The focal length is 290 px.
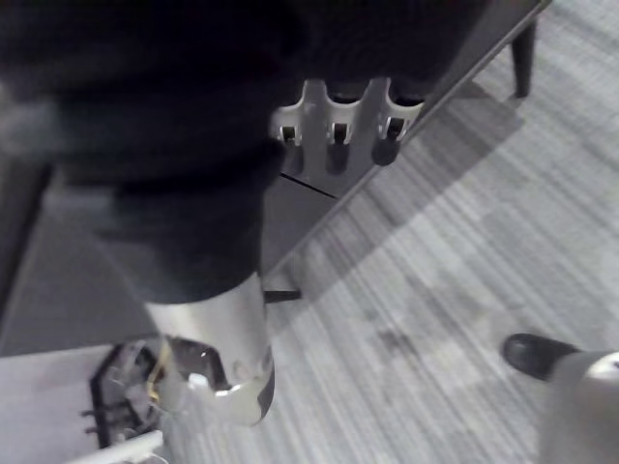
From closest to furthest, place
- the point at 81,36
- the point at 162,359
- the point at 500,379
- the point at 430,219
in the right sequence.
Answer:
the point at 81,36 → the point at 500,379 → the point at 430,219 → the point at 162,359

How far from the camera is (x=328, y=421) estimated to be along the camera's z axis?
761 millimetres

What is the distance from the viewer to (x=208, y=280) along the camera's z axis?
6.3cm

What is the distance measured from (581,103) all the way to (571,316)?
0.406m

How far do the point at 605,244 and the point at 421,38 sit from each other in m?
0.675

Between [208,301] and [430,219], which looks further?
[430,219]

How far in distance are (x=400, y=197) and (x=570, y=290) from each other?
0.376 metres

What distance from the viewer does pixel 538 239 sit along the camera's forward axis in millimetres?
556

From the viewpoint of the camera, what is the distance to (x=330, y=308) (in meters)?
0.815

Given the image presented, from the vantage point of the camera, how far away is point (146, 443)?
3.569 feet

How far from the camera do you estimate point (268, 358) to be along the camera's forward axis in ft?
0.265

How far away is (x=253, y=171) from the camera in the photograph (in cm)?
6.0

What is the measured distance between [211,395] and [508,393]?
65.6 centimetres

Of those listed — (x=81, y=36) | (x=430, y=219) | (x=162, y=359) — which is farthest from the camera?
(x=162, y=359)

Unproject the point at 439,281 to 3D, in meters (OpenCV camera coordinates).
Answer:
(0.307, 0.086, 0.648)

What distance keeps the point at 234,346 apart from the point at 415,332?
0.674 m

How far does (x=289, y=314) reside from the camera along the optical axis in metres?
0.904

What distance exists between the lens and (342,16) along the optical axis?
0.169 feet

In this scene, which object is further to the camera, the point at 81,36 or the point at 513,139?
the point at 513,139

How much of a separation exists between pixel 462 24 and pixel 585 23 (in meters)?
0.836

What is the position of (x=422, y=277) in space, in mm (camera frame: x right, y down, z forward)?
(279, 81, 673)

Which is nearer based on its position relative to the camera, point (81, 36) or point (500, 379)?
point (81, 36)

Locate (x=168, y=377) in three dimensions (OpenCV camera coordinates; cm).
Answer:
(-48.9, 49.9, 108.4)
